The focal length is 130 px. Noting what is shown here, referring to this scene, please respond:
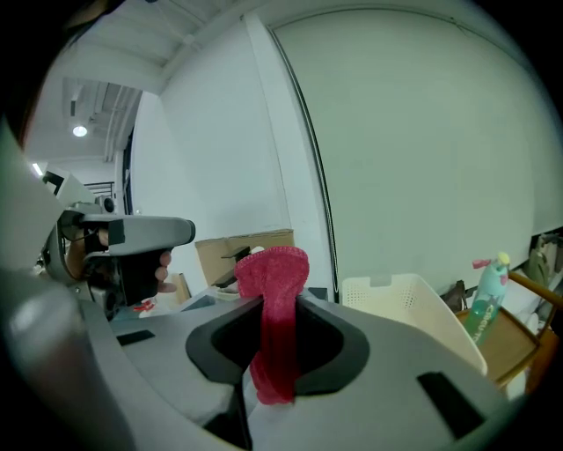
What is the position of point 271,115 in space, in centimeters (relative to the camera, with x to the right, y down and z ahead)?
(-4.0, -40.4, 39.4)

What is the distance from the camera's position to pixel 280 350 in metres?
0.08

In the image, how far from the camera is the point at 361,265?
559mm

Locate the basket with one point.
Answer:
(414, 308)

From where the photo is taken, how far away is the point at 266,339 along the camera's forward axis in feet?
0.28

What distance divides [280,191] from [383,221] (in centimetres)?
45.8

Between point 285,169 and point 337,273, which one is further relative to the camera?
point 337,273

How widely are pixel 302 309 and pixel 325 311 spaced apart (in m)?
0.02

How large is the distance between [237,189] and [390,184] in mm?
650

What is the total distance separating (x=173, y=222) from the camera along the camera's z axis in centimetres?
10.1

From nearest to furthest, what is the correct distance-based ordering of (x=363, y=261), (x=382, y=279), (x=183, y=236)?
(x=183, y=236)
(x=382, y=279)
(x=363, y=261)

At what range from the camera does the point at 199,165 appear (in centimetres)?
60.6

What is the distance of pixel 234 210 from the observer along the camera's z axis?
55.4 cm

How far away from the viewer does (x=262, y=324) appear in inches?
3.43

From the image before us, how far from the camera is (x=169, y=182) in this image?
75.9cm

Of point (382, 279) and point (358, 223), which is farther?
point (358, 223)

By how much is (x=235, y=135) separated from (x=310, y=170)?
387 millimetres

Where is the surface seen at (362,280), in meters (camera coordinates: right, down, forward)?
(0.256, 0.168, 0.368)

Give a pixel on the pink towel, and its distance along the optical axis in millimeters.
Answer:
(275, 308), 90 millimeters
